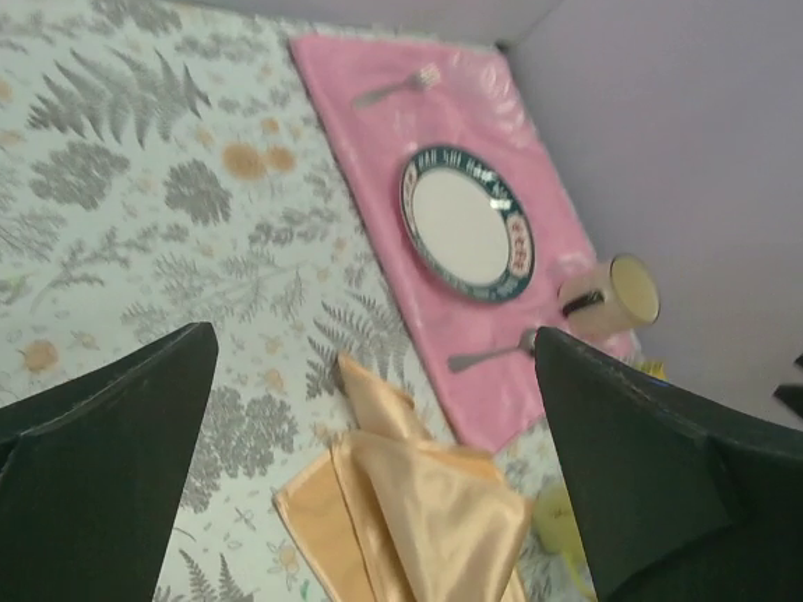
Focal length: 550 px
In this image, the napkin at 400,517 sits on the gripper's right.
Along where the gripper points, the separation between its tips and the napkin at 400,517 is 4.3 cm.
